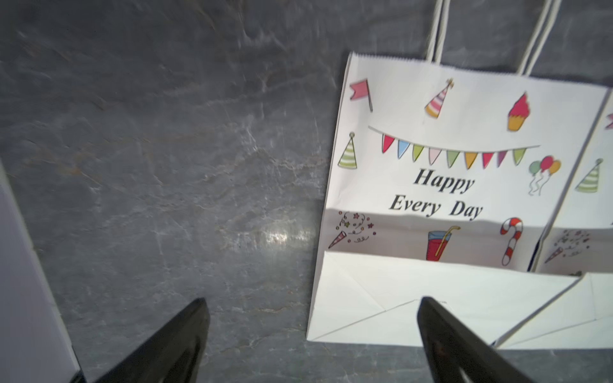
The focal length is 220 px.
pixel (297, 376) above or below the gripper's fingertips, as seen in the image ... Below
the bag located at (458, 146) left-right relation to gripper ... Right
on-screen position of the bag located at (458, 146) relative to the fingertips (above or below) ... Above
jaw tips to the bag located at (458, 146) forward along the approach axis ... 117 mm
